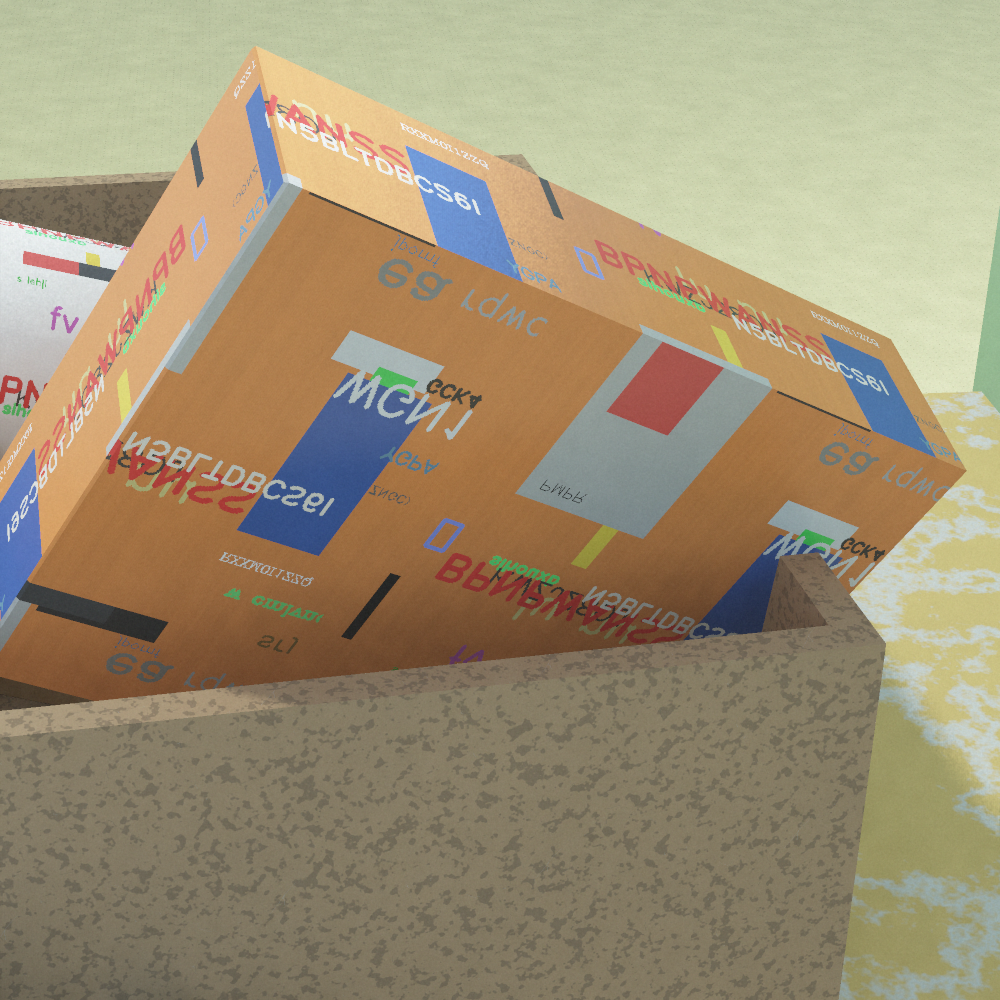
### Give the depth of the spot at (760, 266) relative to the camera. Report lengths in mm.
2941

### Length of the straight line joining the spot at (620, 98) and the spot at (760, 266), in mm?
870

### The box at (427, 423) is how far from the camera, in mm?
480

